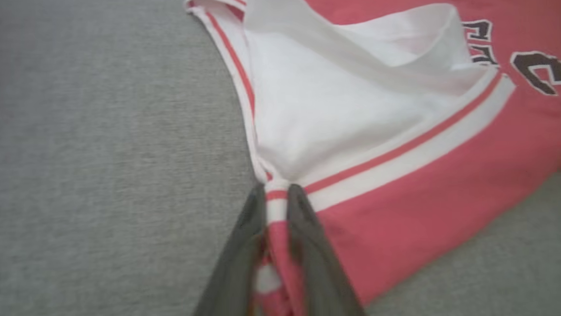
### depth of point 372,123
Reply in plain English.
Point 372,123 is at a depth of 111 millimeters.

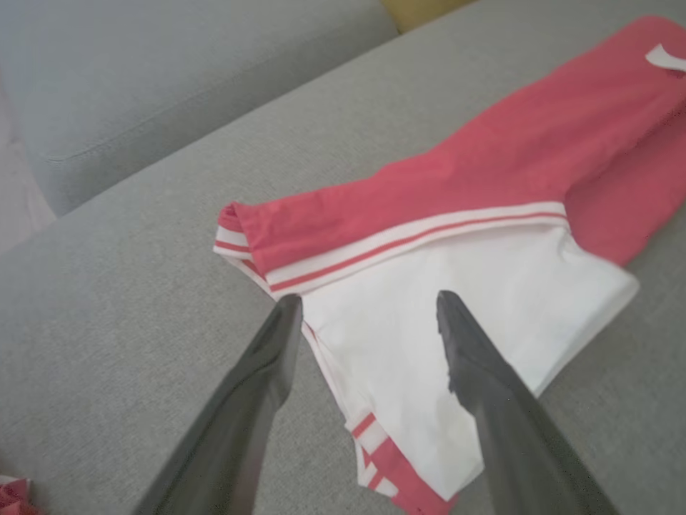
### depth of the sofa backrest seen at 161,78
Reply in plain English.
The sofa backrest seen at 161,78 is at a depth of 448 millimeters.

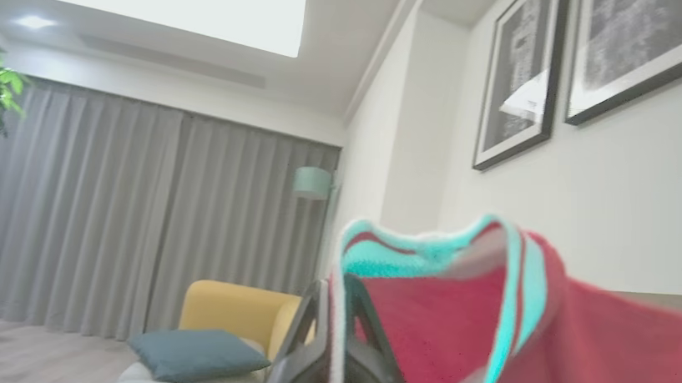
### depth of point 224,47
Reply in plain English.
Point 224,47 is at a depth of 3270 millimeters.

